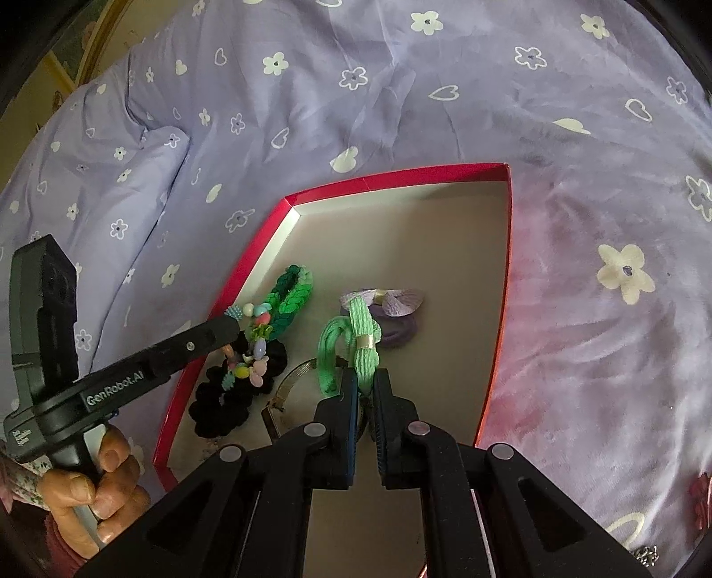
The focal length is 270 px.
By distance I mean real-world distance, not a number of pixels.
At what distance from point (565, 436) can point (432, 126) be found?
10.78 inches

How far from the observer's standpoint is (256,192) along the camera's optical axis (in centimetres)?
31.6

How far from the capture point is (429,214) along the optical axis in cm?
18.2

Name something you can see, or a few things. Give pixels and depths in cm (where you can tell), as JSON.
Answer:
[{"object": "red box", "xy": [498, 284]}, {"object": "black scrunchie", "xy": [222, 400], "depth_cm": 15.9}, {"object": "purple tie", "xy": [391, 311]}, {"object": "metal band", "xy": [284, 387]}, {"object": "light green hair tie", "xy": [365, 338]}]

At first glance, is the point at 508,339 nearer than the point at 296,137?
Yes

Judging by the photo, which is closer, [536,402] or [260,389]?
[536,402]

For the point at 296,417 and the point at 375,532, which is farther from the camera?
the point at 296,417

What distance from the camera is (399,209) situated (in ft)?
0.654

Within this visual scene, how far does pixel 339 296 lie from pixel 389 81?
306 millimetres

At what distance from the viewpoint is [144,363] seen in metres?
0.092

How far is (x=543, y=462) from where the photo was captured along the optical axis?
0.279 ft

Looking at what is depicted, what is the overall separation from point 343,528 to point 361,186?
0.236m

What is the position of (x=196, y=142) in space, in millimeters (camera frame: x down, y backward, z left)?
(-375, -462, 382)

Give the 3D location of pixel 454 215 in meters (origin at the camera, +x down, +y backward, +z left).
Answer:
(-0.061, -0.172, -0.063)

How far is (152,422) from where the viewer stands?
0.196 metres

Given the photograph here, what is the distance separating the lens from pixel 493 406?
0.108 metres

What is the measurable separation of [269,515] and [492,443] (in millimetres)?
97

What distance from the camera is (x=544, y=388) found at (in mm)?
102
